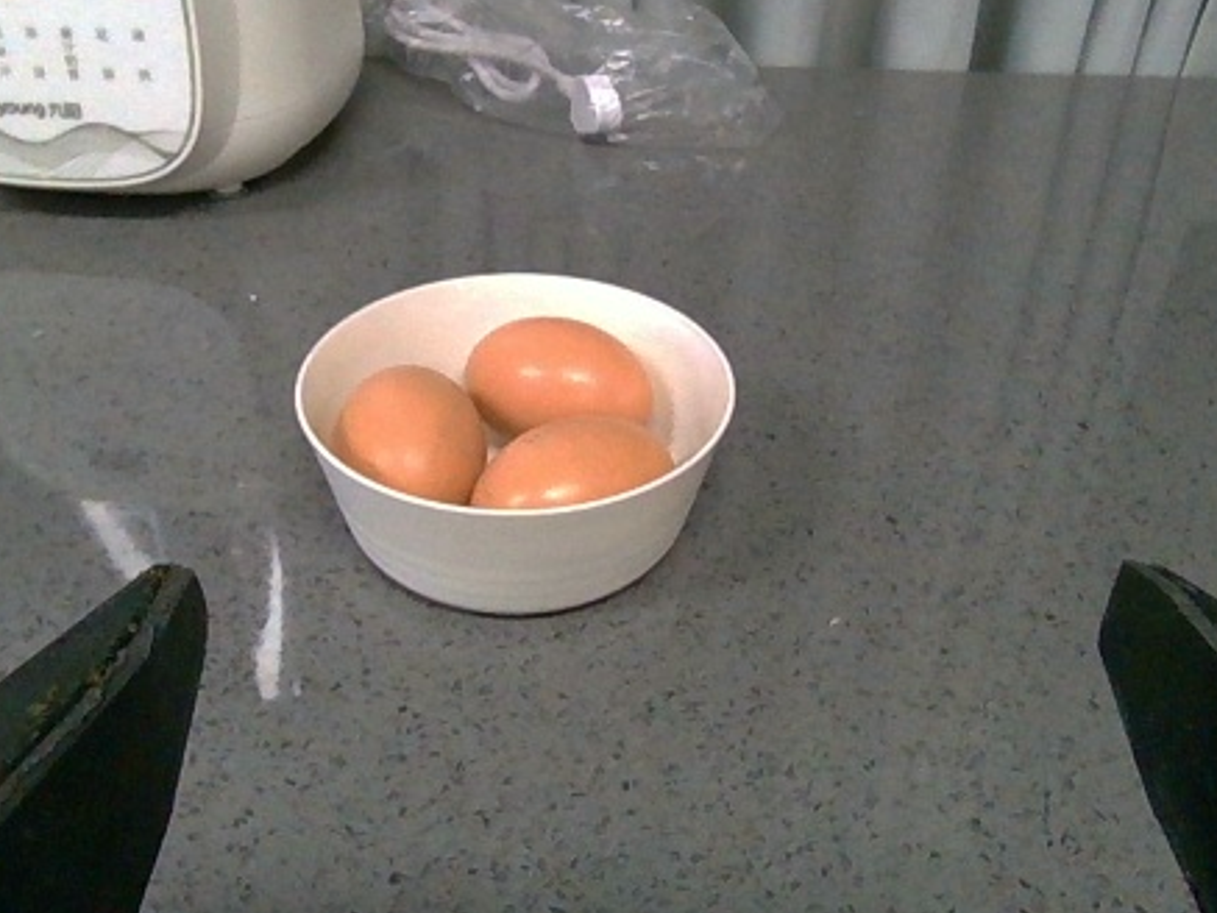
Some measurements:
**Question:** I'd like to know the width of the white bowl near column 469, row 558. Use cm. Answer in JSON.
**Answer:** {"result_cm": 10.9}

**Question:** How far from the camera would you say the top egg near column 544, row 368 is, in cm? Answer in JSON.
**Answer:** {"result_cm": 32.5}

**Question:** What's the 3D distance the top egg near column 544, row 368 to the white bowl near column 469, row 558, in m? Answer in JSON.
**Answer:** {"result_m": 0.074}

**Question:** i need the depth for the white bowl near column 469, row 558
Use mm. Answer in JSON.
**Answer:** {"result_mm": 269}

